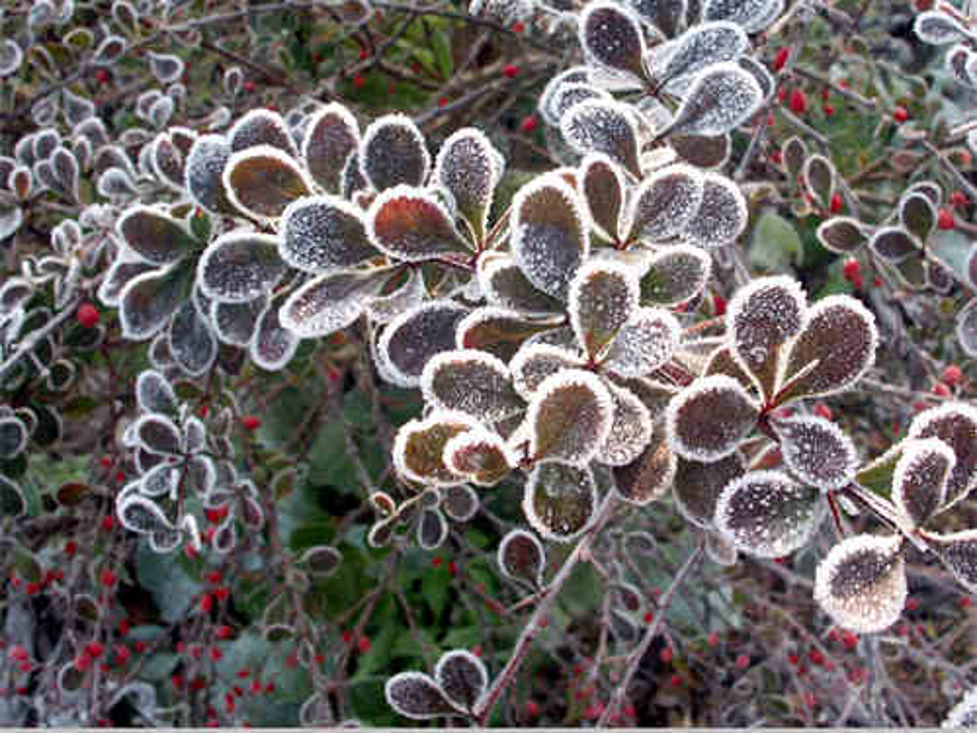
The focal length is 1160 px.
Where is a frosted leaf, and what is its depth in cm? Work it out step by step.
Position in the image: (550, 233)
Endpoints: (544, 176), (553, 296)
Size in pixels = sqrt((553 - 544)^2 + (296 - 176)^2) = 120 px
True size: about 2.4 cm
Distance from the camera = focal length * true size / size in pixels = 1160 * 2.4 / 120 = 23.2 cm
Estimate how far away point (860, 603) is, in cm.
20.6
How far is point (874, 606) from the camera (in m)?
0.206
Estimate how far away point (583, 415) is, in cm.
21.6
